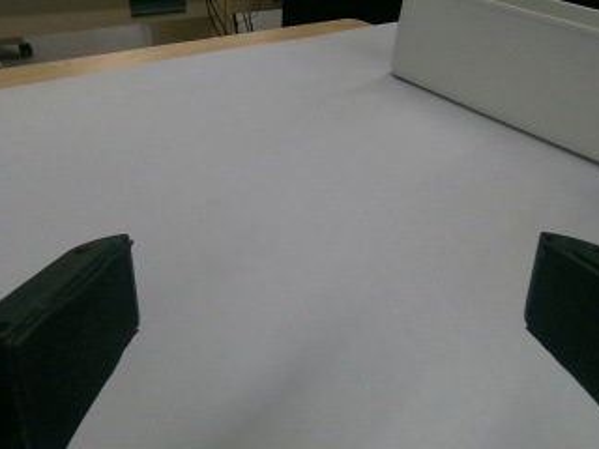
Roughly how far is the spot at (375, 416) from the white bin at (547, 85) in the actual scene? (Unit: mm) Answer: About 323 millimeters apart.
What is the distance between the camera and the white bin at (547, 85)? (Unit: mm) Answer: Somewhere near 346 millimeters.
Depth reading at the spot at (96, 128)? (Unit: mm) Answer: It's roughly 292 millimeters from the lens.
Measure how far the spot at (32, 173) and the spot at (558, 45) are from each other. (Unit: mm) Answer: Close to 397 millimeters.
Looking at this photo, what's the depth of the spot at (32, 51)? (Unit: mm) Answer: It's 1816 millimeters away.
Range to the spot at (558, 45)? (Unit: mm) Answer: Close to 329 millimeters.
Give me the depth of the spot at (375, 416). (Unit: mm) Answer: Estimated at 158 millimeters.
